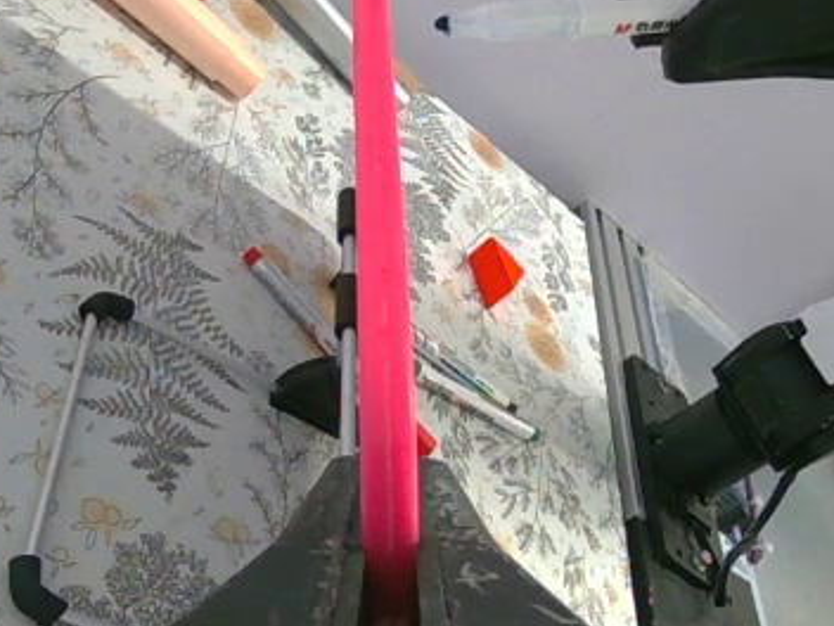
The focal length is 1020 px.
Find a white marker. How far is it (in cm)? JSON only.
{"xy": [633, 10], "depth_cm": 22.4}
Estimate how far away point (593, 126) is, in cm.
90.9
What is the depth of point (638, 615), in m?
0.605
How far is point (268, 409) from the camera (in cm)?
48.0
